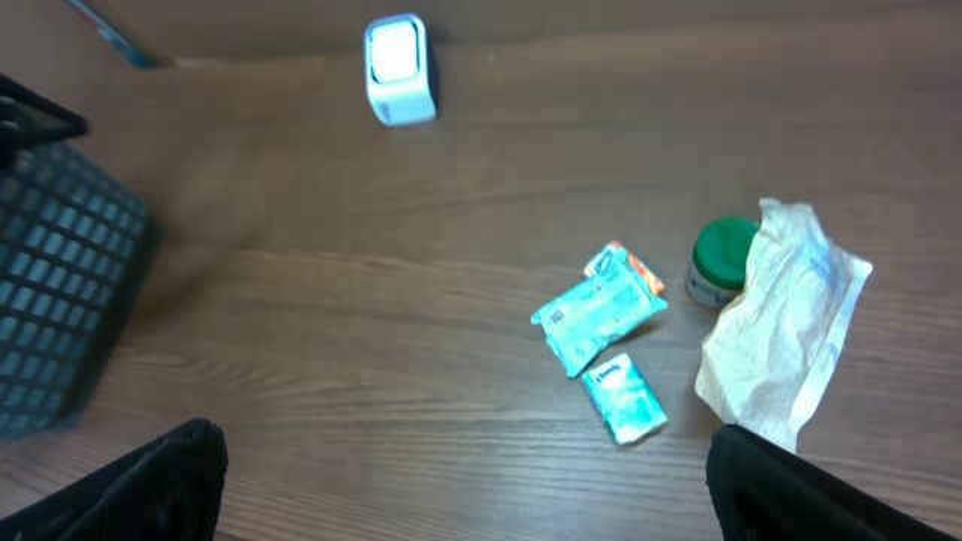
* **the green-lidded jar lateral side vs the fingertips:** Right
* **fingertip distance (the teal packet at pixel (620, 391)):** 41 centimetres
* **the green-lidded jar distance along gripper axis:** 34 centimetres
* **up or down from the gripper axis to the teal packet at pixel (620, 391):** Down
